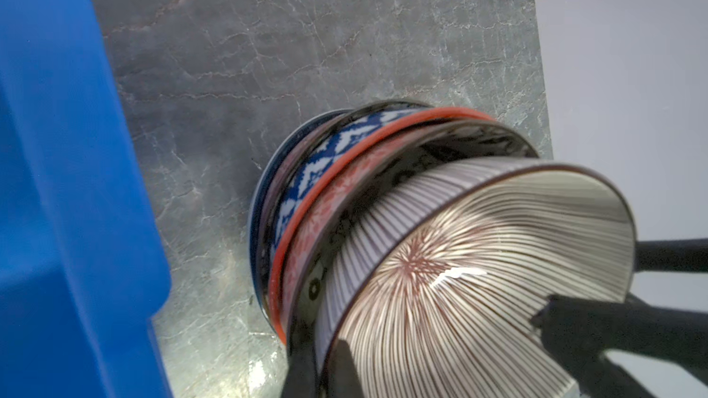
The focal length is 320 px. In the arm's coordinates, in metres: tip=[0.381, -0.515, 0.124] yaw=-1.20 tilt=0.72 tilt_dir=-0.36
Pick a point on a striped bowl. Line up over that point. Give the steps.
Striped bowl: at (444, 294)
Spot straight below the gripper: (221, 283)
Offset right in the picture ≈ 0.074 m
Offset up in the picture ≈ 0.006 m (as if seen from straight overhead; perspective puts the point's pixel below the landing spot)
Picture right, in the arm's axes = (cos(yaw), sin(yaw)) = (cos(-1.20), sin(-1.20)) = (0.362, -0.932)
Picture up, in the arm's axes = (-sin(yaw), cos(yaw)) = (0.932, 0.362)
Move = offset right · picture right + offset up · picture up = 0.074 · (0.362, -0.932) + 0.006 · (0.932, 0.362) = (0.032, -0.067) m
New position = tip + move = (0.381, -0.515) + (0.032, -0.067) = (0.413, -0.582) m
Distance to move = √(0.032² + (-0.067)²) = 0.074 m
Lined up already (within 0.02 m)? 0.074 ≥ 0.02, so no
